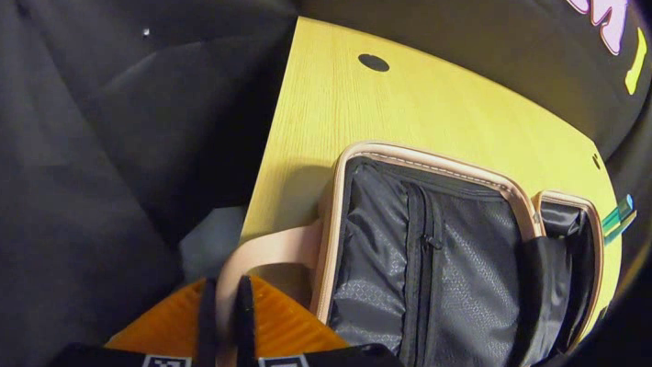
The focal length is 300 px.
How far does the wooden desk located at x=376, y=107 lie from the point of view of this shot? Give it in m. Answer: About 0.384 m.
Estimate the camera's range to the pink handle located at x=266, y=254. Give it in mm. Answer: I'd estimate 164 mm.
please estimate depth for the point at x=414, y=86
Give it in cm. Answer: Roughly 45.1 cm from the viewpoint.
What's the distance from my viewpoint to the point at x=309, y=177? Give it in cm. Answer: Somewhere near 28.2 cm.
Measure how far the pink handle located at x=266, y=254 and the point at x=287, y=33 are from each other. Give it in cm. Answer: Close to 54.9 cm.
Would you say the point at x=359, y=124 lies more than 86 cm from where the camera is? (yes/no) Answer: no
